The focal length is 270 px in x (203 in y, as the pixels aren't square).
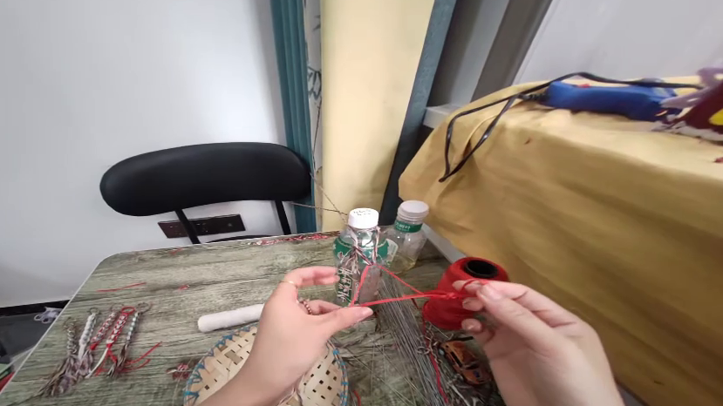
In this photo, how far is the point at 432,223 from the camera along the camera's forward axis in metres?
0.45

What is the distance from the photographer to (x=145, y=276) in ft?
1.40

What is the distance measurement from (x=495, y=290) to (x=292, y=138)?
0.59 metres

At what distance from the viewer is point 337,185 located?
1.755 ft

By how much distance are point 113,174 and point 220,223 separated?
361 mm

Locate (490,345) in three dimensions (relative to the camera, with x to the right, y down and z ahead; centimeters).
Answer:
(10.0, 14.8, 21.8)

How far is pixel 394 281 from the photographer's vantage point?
0.47 meters

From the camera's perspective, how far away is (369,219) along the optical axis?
301mm

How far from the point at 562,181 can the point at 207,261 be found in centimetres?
53.3

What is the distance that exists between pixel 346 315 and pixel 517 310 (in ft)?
0.36

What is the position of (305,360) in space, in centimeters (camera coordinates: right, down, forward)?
(-3.5, 13.8, 15.7)

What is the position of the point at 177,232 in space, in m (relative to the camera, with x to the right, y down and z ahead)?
(-0.600, 0.118, 0.797)

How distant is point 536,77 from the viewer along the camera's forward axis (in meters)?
0.40

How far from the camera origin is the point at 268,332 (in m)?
0.17

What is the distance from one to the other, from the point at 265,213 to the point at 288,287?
0.71m

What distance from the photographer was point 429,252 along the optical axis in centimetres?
57.6

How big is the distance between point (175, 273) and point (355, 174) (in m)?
0.42

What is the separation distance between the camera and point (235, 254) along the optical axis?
1.664ft
